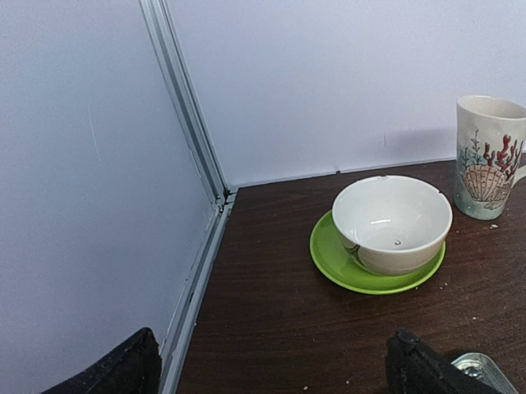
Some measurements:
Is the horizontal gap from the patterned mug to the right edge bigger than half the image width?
No.
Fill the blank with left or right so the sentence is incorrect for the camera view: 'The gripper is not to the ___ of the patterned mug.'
Left.
